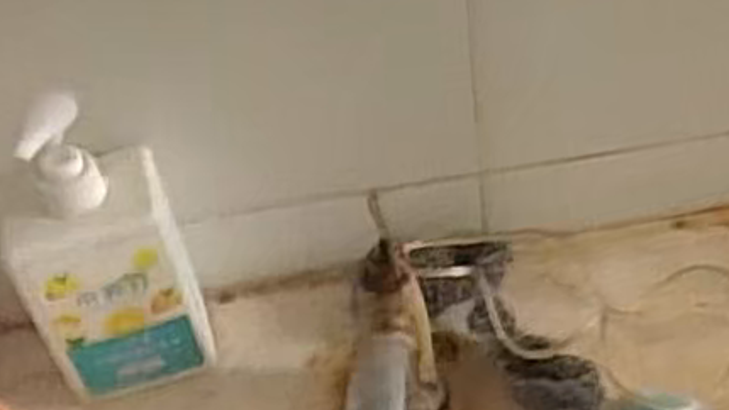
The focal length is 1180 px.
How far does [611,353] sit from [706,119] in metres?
0.712

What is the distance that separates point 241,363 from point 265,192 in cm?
46.6

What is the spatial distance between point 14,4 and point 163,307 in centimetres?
44.3

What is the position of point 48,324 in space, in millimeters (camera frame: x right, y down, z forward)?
(-158, 60, 597)

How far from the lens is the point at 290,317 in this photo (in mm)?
676

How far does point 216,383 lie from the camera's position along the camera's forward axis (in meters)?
0.647

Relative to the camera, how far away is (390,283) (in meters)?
0.546

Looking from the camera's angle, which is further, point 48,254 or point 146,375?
point 146,375

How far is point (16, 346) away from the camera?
2.212 feet

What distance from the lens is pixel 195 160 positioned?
1059 mm

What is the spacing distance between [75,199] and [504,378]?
0.784 ft

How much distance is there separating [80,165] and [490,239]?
0.755ft

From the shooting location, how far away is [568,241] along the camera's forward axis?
69.3cm

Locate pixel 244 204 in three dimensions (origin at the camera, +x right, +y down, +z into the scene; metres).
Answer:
(-0.110, 0.000, 1.096)

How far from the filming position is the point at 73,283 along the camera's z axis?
57.9 cm

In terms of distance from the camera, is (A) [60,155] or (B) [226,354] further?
(B) [226,354]

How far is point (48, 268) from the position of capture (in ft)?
1.875

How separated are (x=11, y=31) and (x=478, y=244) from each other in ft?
1.568

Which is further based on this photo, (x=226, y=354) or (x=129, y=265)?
(x=226, y=354)

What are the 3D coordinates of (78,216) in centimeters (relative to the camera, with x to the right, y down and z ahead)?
(-13.6, 0.6, 56.9)

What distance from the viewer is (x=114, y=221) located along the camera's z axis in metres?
0.571
